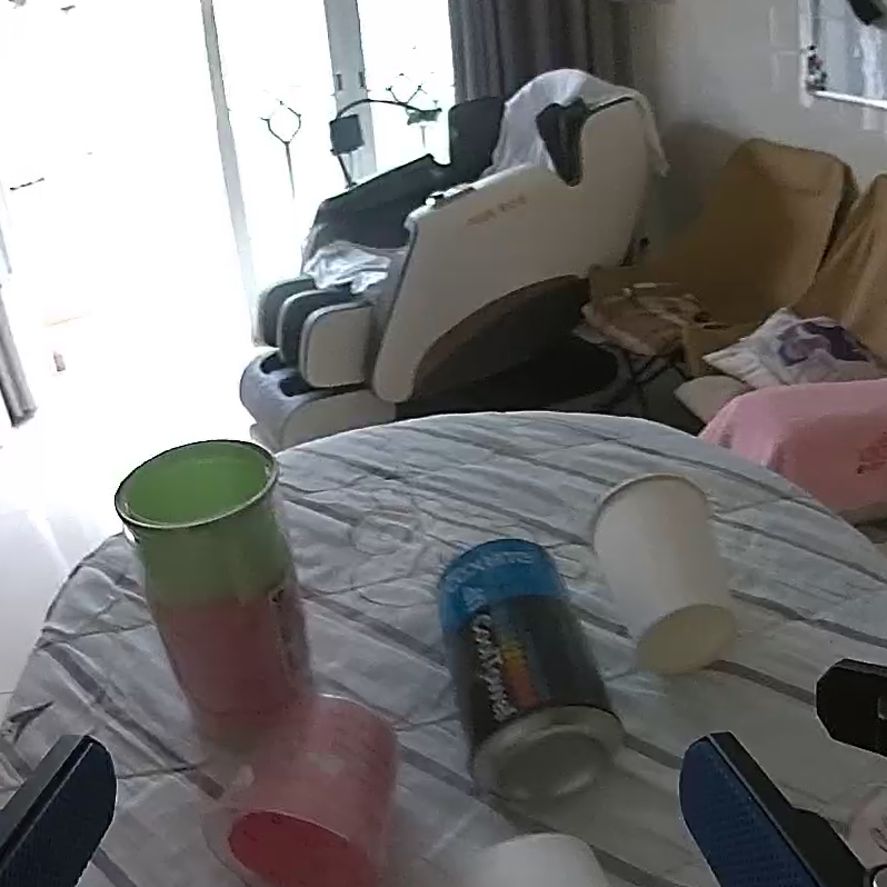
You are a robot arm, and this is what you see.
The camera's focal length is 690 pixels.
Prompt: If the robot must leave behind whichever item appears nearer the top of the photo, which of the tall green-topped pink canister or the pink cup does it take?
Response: the pink cup

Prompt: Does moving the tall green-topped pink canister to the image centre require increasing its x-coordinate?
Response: yes

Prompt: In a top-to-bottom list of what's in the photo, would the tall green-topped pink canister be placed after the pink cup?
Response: no

